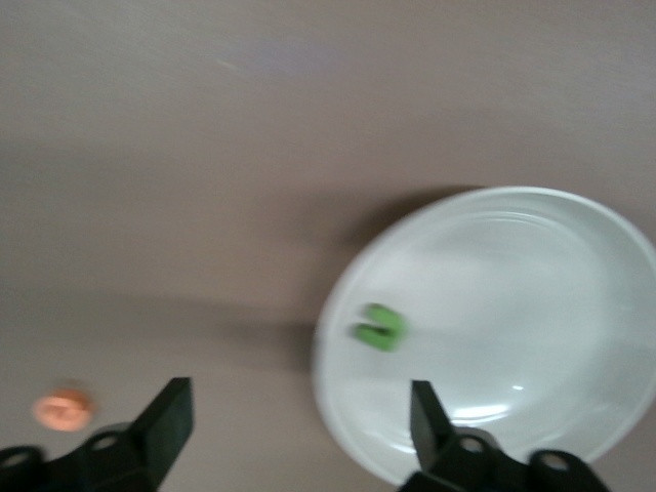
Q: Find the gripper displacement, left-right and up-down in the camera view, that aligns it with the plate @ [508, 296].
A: 11.5 centimetres to the right, 2.3 centimetres up
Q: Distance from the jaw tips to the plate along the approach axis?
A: 6.7 centimetres
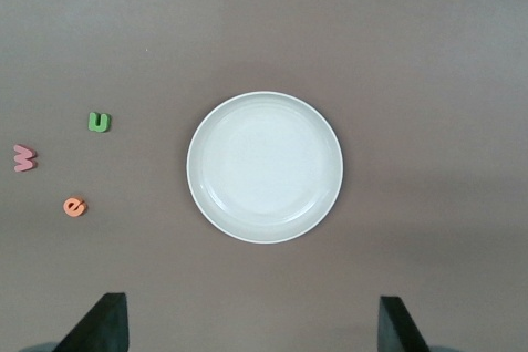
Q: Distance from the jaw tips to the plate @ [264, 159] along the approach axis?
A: 40.2 centimetres
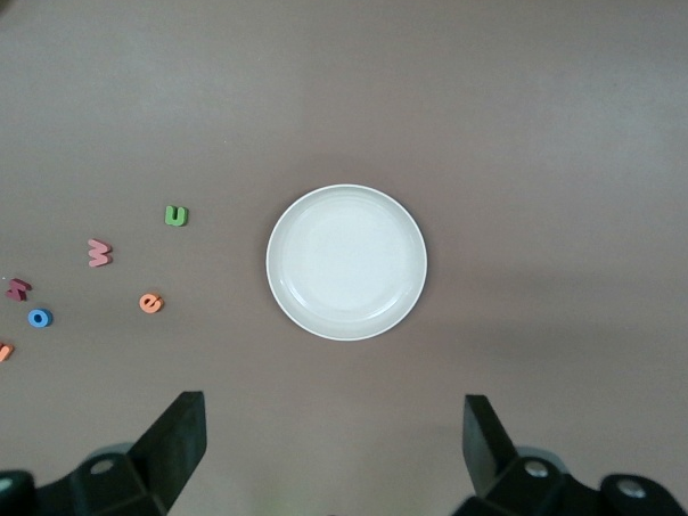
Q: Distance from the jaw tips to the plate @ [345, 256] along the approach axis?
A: 40.2 centimetres
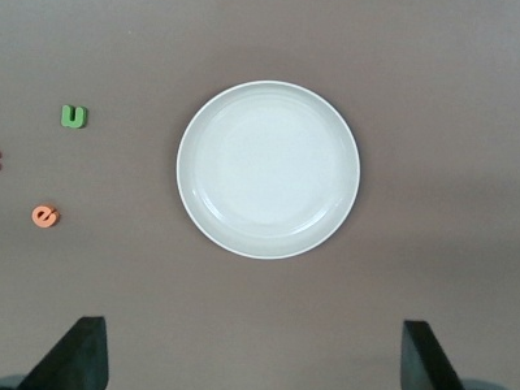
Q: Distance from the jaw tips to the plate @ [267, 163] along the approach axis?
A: 40.2 centimetres
